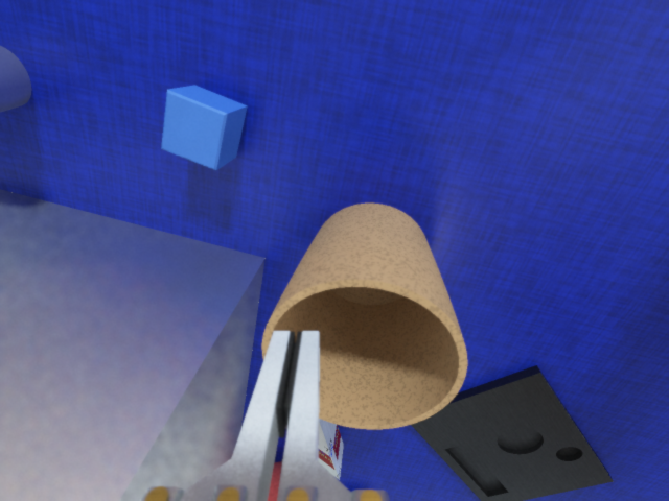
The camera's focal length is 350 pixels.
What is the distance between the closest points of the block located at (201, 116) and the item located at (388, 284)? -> 72 mm
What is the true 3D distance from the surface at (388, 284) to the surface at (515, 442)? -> 292 mm
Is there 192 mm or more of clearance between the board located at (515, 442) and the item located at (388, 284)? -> no
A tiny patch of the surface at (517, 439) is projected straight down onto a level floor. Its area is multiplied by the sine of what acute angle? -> 90°
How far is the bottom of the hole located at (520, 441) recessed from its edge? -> 4 mm
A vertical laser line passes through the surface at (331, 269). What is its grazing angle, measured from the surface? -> 2°
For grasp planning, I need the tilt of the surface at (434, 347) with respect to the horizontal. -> 87°
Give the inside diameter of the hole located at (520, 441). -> 40 mm
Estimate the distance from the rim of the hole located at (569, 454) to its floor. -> 5 mm
